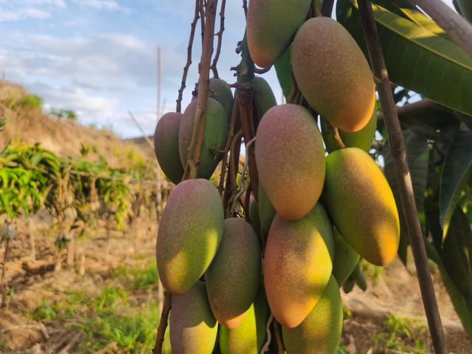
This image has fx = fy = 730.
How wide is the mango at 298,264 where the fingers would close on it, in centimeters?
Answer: Approximately 6.3 centimetres.
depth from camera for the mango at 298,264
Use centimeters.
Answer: Approximately 68.5 centimetres.
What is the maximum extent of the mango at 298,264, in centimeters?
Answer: Approximately 12.0 centimetres.
